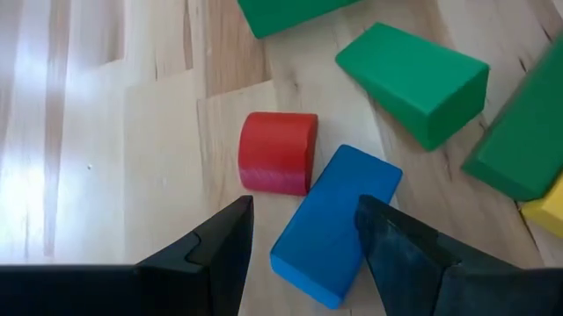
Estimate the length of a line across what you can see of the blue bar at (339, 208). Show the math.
Physical span ≈ 6.1 cm
Opposite edges: (300, 288), (368, 153)
Apparent span = √((368 − 300)² + (288 − 153)²) = 151 px
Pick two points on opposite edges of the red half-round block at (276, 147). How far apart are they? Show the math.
Physical span ≈ 3.5 cm
Opposite edges: (271, 192), (281, 113)
Apparent span = √((281 − 271)² + (192 − 113)²) = 80 px
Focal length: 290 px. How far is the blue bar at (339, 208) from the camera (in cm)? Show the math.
Distance from the camera = focal length × physical span ÷ apparent span = 290 × 6.1 ÷ 151 = 11.7 cm
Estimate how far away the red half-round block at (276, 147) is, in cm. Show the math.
Distance from the camera = focal length × physical span ÷ apparent span = 290 × 3.5 ÷ 80 = 12.7 cm
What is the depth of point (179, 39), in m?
0.168
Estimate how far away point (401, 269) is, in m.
0.076
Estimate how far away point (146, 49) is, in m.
0.172
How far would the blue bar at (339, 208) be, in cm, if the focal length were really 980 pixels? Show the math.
Distance from the camera = focal length × physical span ÷ apparent span = 980 × 6.1 ÷ 151 = 39.6 cm
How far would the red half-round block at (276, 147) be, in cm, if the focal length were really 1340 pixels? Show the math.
Distance from the camera = focal length × physical span ÷ apparent span = 1340 × 3.5 ÷ 80 = 58.6 cm
